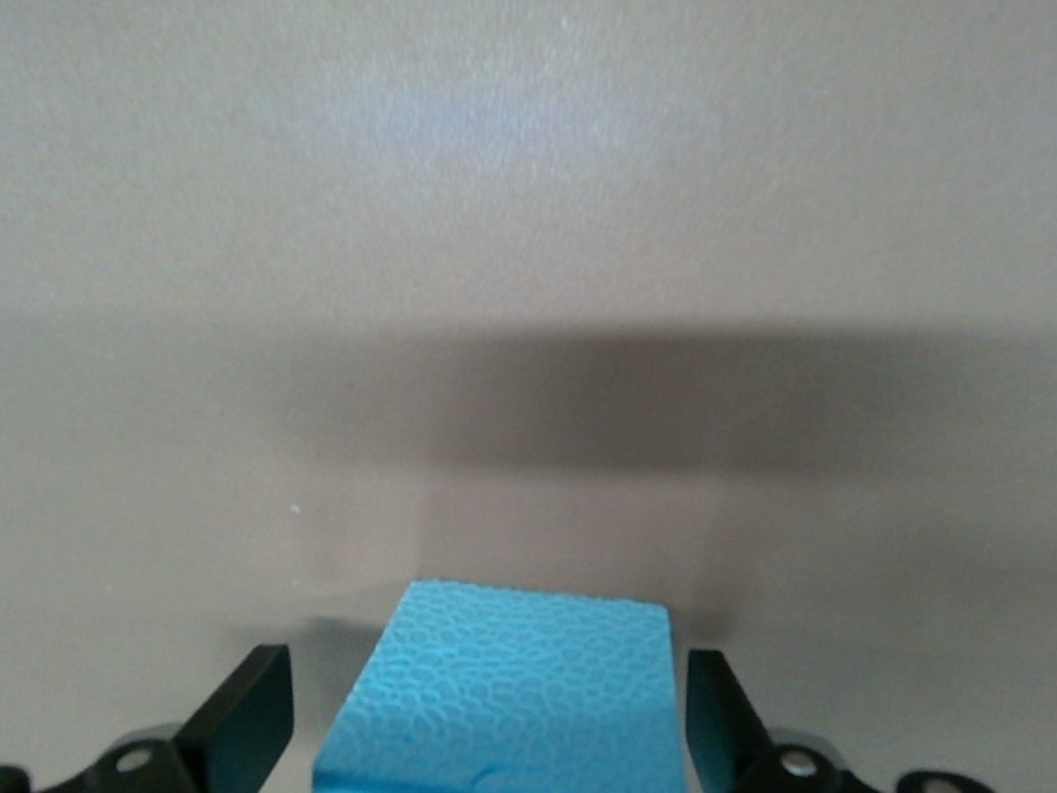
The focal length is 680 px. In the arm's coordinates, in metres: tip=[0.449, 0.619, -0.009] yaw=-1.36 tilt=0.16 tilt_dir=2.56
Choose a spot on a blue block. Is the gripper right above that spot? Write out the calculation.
Blue block: pixel (510, 706)
Going straight down, the gripper lands at: (495, 662)
Gap right in the picture ≈ 0.009 m
Gap up in the picture ≈ 0.017 m (measured parallel to the ground, though from here the point appears below the landing spot)
Picture right, in the arm's axes = (cos(yaw), sin(yaw)) = (cos(-1.36), sin(-1.36)) = (0.209, -0.978)
Picture up, in the arm's axes = (-sin(yaw), cos(yaw)) = (0.978, 0.209)
Move = gap right * picture right + gap up * picture up = 0.009 * (0.209, -0.978) + 0.017 * (0.978, 0.209) = (0.019, -0.005) m
Target = tip + move = (0.449, 0.619) + (0.019, -0.005) = (0.468, 0.614) m
Length of the move = sqrt(0.019^2 + (-0.005)^2) = 0.01965 m
Lined up (within 0.02 m)? 0.01965 < 0.02, so yes
